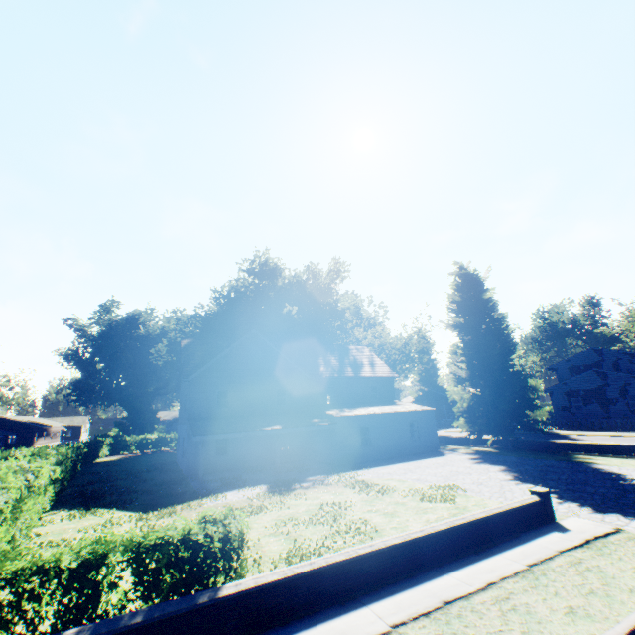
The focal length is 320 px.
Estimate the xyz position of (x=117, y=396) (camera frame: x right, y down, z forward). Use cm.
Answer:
(-3918, 1546, 6222)

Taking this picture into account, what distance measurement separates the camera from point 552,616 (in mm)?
5641

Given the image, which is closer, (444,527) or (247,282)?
(444,527)

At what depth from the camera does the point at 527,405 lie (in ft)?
76.9

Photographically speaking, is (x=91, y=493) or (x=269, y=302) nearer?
(x=91, y=493)

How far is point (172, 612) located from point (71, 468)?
74.6 ft

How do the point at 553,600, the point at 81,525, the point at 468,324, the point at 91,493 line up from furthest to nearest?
the point at 468,324 > the point at 91,493 > the point at 81,525 > the point at 553,600

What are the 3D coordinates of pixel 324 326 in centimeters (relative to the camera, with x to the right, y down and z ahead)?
(107, 135, 4553)

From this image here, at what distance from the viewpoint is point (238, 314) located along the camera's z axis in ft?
141

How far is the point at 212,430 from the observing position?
20719mm

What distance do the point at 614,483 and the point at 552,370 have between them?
47.2m

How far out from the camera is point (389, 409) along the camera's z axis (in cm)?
2741

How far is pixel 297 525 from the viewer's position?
11359mm

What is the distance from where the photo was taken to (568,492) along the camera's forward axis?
43.0ft

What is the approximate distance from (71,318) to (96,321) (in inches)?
216

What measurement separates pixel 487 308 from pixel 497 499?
1775 cm

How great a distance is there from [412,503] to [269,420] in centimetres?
1344

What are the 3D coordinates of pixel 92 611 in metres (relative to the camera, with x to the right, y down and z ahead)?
(-3.86, 5.05, 5.45)

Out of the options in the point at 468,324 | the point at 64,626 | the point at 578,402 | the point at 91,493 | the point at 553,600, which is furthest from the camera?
the point at 578,402

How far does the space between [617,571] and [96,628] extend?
10.2 m

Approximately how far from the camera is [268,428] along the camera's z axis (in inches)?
852

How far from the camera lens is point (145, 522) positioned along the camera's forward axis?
42.1 feet

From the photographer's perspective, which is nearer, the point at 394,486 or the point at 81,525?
the point at 81,525
